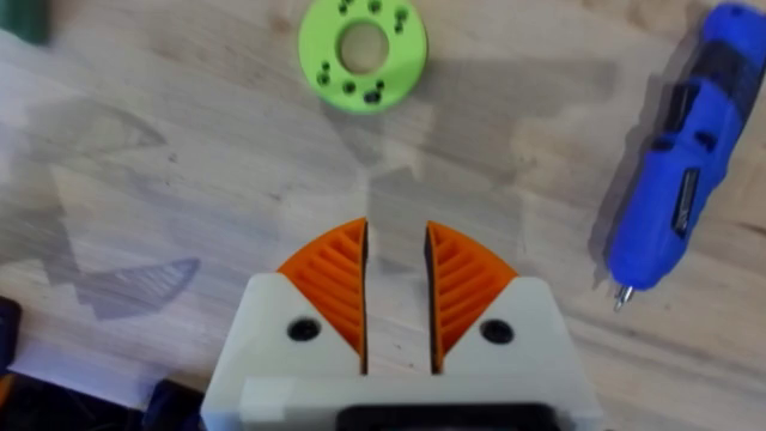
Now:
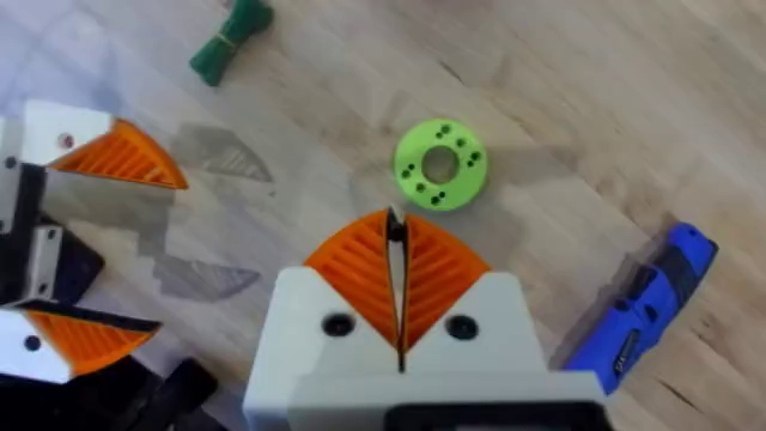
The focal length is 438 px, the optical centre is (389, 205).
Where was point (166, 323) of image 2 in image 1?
[119, 350]
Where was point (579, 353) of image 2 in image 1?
[623, 224]
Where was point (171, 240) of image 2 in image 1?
[81, 254]
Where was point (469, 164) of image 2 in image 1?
[398, 30]
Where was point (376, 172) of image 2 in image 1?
[289, 86]
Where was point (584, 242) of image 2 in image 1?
[589, 81]
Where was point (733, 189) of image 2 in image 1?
out of view
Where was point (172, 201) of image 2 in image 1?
[61, 209]
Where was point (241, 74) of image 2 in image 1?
[69, 16]
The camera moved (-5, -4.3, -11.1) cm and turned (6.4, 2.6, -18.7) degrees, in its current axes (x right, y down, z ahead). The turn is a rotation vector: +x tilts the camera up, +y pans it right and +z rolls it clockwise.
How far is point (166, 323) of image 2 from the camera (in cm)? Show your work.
In image 1: (119, 350)
Lens distortion: small
With the camera's turn undone = (119, 350) rotated by (-6.4, -2.6, 18.7) degrees = (38, 305)
Disparity in x = 38 - 166 = -128 px
Pixels from centre = 38 - 389 = -351 px
Depth = (focal length × move right - pixels from centre × move ahead) / disparity = (438 × (-5) - (-351) × (-11.1)) / (-128) = (-2190 - 3896.1) / (-128) = -6086.1 / (-128) = 47.5 cm
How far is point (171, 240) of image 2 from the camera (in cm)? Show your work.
In image 1: (81, 254)
Lens distortion: small
With the camera's turn undone = (81, 254) rotated by (-6.4, -2.6, 18.7) degrees = (41, 196)
Disparity in x = 41 - 171 = -130 px
Pixels from centre = 41 - 389 = -348 px
Depth = (focal length × move right - pixels from centre × move ahead) / disparity = (438 × (-5) - (-348) × (-11.1)) / (-130) = (-2190 - 3862.8) / (-130) = -6052.8 / (-130) = 46.6 cm
